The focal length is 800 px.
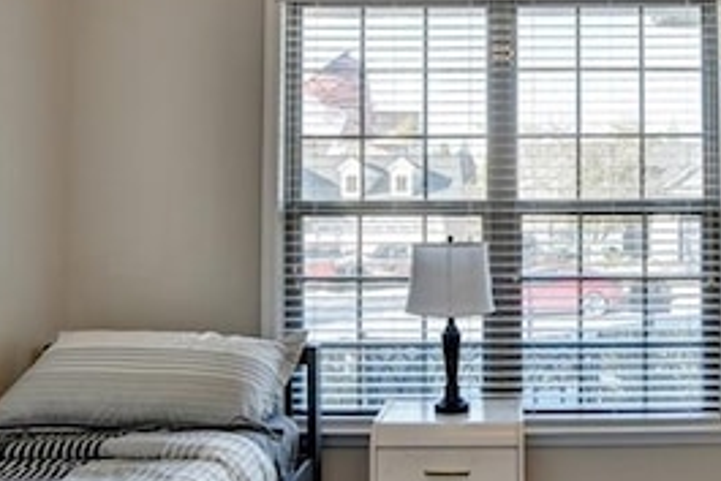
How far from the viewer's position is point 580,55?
3.09 m

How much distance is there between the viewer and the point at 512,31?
10.3ft

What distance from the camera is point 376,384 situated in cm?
329

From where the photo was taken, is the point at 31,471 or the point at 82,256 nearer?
the point at 31,471

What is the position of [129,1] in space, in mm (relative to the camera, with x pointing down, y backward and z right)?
(-990, -3473, -914)

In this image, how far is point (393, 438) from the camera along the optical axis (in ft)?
9.05

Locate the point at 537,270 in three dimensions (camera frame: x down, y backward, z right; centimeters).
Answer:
(12, -316, 72)

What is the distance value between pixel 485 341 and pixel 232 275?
1.06 meters

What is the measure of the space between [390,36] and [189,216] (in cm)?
110

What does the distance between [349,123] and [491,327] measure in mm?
1007

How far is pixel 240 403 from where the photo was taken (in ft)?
9.16

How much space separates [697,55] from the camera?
300cm

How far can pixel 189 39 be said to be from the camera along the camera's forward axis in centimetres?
343

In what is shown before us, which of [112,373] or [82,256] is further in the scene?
[82,256]

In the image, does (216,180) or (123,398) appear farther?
(216,180)

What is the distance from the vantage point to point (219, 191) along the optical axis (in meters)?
3.41

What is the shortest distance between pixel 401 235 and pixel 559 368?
84 centimetres

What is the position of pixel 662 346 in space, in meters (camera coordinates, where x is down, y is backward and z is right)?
(0.43, -3.07, 1.22)

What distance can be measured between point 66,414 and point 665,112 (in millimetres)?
2407

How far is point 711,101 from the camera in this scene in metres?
2.99

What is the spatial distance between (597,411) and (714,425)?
0.47 meters
